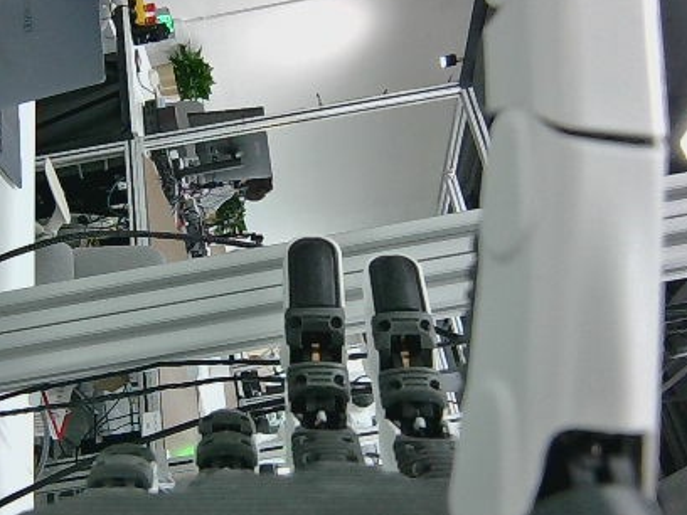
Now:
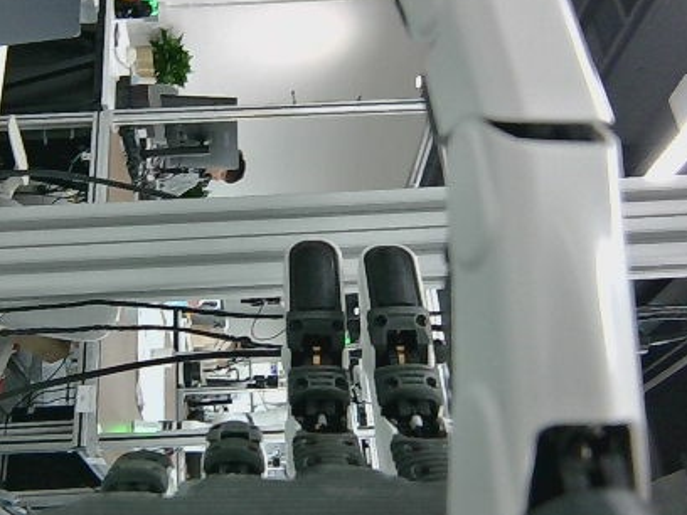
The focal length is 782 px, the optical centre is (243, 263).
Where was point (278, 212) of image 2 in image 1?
hidden
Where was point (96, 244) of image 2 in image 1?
[155, 308]
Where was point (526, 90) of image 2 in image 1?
moved
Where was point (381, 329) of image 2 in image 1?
moved
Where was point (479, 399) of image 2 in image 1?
on the gripper
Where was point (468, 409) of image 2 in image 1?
on the gripper
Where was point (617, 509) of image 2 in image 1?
on the gripper
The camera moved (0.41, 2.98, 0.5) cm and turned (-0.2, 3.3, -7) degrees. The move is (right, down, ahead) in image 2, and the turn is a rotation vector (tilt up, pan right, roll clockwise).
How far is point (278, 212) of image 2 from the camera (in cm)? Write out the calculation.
Match in image 1: hidden, so can't triangulate
Depth by eye ≈ 48.7 cm
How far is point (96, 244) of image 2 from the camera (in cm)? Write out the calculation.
Match in image 1: (155, 308)
Lens distortion: small
Corrected for the turn = (155, 308) rotated by (0.2, -3.3, 7) degrees = (104, 292)
Parallax in y = 292 − 244 = 48 px
Pixels from centre = 292 − 263 = 29 px
Depth = (focal length × move down − pixels from centre × move ahead) ÷ parallax = (782 × 2.98 − 29 × 0.5) ÷ 48 = (2330.36 − 14.5) ÷ 48 = 2315.86 ÷ 48 = 48.2 cm
